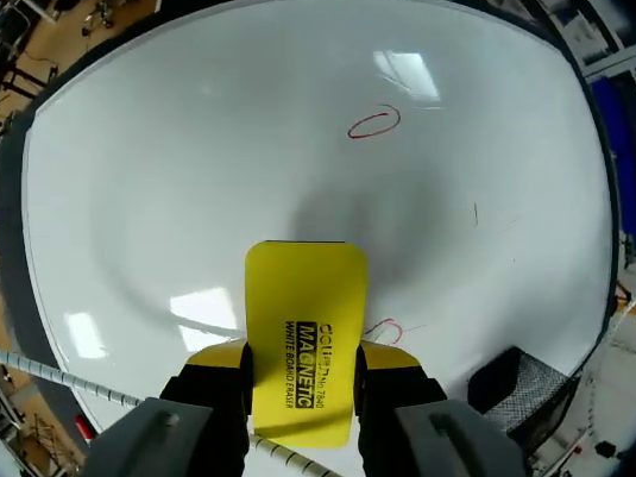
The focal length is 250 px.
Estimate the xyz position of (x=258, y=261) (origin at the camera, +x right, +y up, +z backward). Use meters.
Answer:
(-0.022, -0.008, -0.090)

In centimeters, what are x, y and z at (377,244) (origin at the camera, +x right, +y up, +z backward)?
(4.0, -0.4, -16.6)

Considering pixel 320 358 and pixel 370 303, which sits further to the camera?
pixel 370 303

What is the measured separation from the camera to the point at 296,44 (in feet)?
0.503

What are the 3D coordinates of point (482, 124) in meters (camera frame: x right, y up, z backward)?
(0.148, 0.100, -0.171)

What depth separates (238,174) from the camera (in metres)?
0.155

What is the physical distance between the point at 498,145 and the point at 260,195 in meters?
0.212

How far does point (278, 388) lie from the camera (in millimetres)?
88

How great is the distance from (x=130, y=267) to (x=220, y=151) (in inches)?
4.35

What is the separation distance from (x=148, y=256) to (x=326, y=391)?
149 millimetres

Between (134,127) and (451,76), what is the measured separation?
0.271 metres

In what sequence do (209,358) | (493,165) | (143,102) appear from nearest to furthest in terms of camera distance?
(209,358), (143,102), (493,165)

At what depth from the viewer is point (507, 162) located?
0.577 ft

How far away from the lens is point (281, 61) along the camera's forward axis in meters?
0.153

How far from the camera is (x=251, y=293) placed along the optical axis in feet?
0.292

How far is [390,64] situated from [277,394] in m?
0.229

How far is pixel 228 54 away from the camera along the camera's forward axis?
0.487 ft

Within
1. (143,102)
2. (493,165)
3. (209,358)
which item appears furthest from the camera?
(493,165)

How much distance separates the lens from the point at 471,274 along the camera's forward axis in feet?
0.578

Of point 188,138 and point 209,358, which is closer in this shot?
point 209,358

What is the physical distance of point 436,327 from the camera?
0.575 feet

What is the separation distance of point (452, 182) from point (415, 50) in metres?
0.122

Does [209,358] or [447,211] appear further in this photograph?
[447,211]
